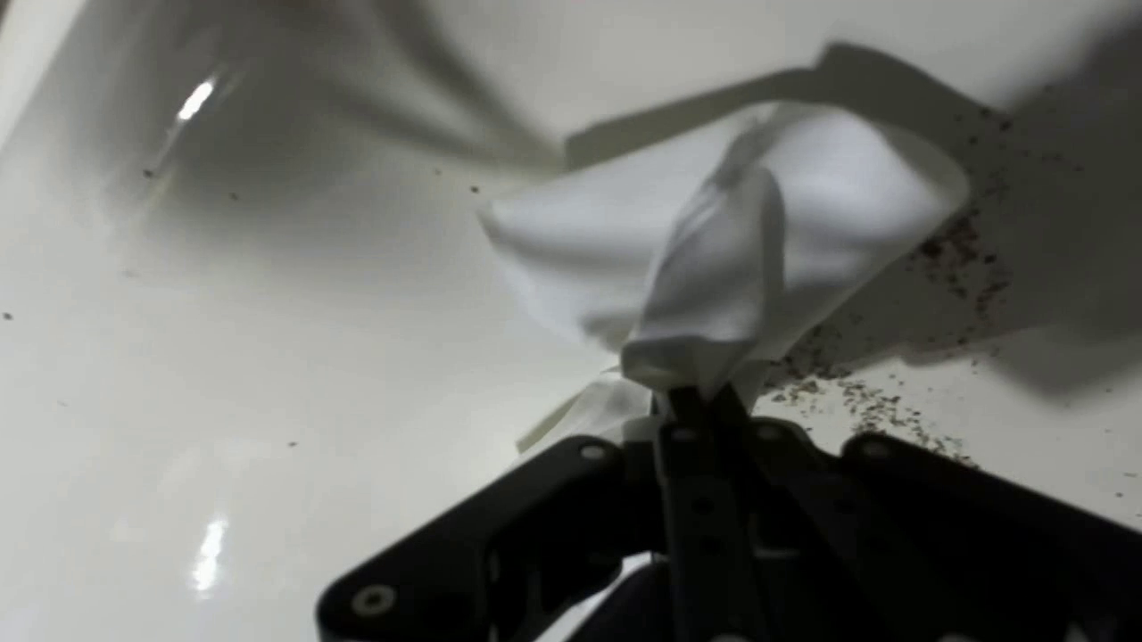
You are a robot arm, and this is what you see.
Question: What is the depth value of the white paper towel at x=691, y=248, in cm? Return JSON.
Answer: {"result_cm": 13.1}

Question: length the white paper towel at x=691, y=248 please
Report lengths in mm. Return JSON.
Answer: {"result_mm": 95}

